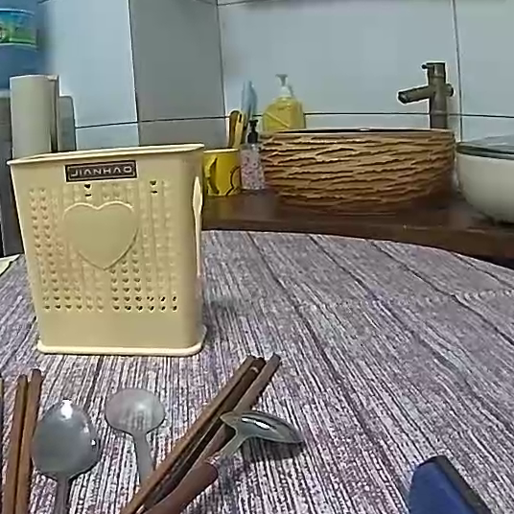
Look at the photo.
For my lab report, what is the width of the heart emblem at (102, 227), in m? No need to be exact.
Around 0.06 metres, I'd say.

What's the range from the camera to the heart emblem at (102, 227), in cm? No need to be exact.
It's about 43 centimetres away.

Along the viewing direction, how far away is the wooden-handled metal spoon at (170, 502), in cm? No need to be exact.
The depth is 25 centimetres.

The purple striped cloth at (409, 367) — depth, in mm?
Maybe 395 millimetres.

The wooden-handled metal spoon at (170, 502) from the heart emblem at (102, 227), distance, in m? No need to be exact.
Close to 0.23 metres.

